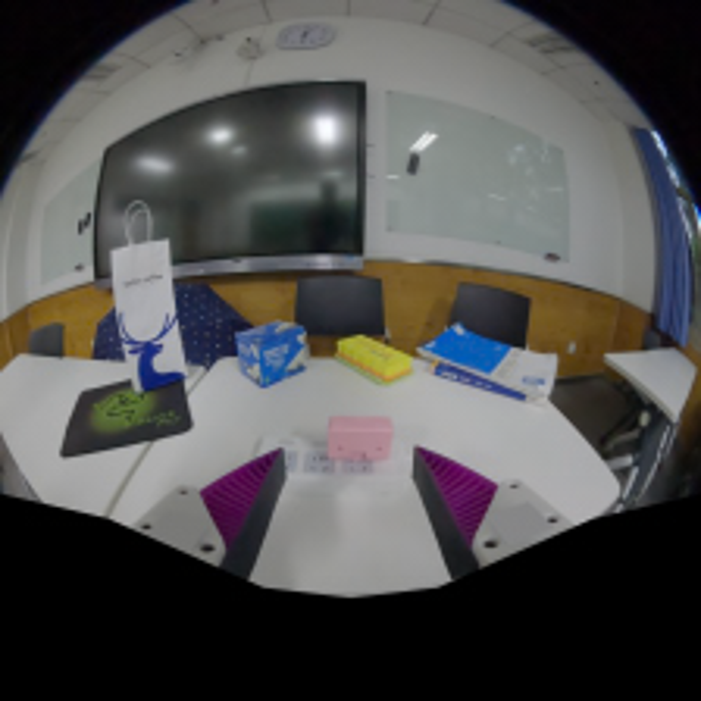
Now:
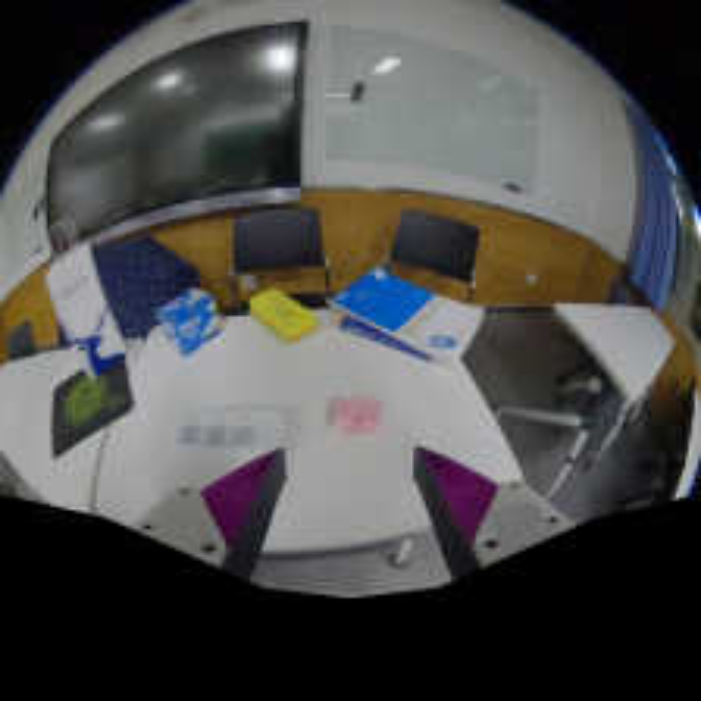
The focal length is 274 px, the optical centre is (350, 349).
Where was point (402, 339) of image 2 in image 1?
[496, 380]
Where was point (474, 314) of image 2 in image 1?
[550, 360]
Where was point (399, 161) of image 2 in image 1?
[451, 234]
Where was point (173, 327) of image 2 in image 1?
[258, 350]
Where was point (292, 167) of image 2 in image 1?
[356, 235]
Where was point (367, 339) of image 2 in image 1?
[461, 383]
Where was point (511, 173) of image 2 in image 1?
[548, 243]
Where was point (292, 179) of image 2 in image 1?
[355, 248]
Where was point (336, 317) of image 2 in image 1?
[428, 364]
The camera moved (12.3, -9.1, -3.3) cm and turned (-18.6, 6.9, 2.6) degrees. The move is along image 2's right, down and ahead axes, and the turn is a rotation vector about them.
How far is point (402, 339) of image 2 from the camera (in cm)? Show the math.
Match in image 1: (496, 380)
Lens distortion: too large to triangulate
Depth by eye ≈ 53.3 cm
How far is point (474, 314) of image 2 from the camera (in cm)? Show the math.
Match in image 1: (550, 360)
Lens distortion: too large to triangulate
Depth by eye ≈ 59.5 cm
